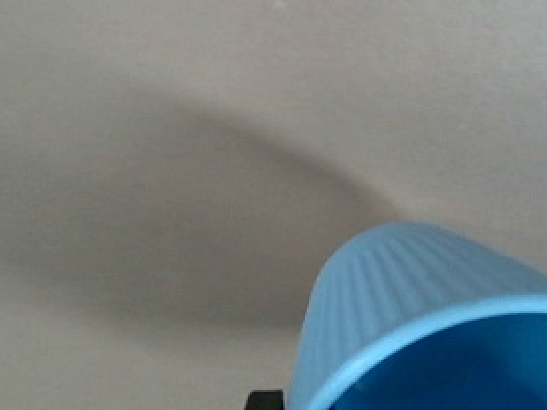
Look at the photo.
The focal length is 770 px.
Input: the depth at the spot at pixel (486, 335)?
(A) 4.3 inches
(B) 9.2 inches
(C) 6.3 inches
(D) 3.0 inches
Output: (B)
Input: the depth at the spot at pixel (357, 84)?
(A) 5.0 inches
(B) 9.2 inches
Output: (B)
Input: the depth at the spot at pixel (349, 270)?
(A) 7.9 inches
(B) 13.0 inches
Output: (A)
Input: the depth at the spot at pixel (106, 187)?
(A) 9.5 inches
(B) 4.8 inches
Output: (A)
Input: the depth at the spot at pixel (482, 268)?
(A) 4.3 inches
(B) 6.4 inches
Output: (B)
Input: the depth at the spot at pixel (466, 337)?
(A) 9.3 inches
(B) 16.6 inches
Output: (A)
